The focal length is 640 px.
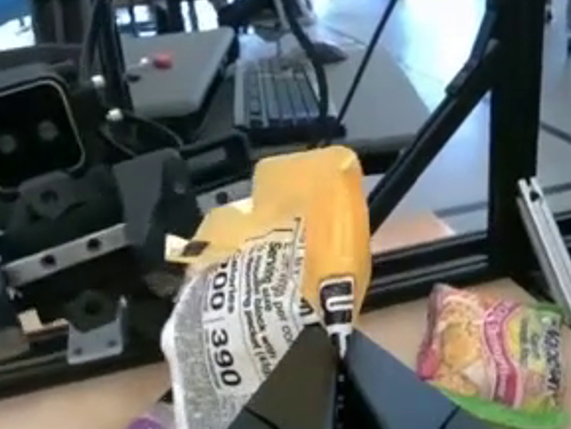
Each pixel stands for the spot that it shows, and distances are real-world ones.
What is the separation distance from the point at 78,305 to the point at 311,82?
0.82 metres

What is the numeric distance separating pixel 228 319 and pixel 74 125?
0.19m

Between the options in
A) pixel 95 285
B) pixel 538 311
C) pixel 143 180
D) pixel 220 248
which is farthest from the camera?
pixel 538 311

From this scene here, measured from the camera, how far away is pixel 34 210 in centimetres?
27.3

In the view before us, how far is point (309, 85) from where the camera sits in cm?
102.6

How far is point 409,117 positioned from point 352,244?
2.729ft

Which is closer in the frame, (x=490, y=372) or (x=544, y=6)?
(x=490, y=372)

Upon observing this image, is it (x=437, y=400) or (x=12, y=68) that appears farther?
(x=12, y=68)

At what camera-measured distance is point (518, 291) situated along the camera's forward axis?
2.063ft

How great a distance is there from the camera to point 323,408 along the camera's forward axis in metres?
0.07

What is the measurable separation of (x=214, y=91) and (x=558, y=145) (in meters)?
2.52

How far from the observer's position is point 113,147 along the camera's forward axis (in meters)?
0.31

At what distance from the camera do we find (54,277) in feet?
0.91

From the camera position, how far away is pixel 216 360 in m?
0.13

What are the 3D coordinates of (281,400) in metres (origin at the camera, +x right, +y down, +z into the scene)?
(-0.001, 0.022, 0.077)

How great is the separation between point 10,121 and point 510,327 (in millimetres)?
401

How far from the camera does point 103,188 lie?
289mm

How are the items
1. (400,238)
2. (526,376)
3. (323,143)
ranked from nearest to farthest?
(526,376)
(400,238)
(323,143)

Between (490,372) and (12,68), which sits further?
(490,372)

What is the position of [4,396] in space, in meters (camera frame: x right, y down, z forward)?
(-0.252, 0.163, 0.558)

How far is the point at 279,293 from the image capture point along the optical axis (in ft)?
0.41

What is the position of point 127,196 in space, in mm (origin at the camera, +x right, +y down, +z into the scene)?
(-63, -7, 255)
